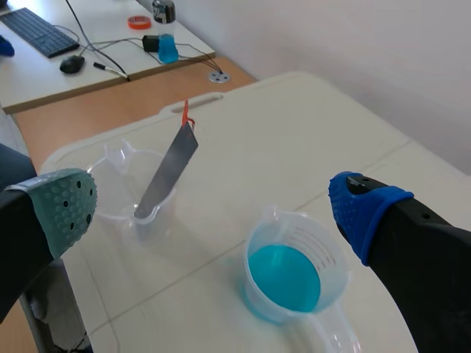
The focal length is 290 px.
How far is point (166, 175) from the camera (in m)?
0.288
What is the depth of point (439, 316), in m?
0.065
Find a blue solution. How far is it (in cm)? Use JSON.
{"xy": [167, 53], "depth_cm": 97.2}
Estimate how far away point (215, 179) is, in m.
0.406
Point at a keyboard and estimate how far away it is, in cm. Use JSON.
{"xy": [37, 31], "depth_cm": 102.7}
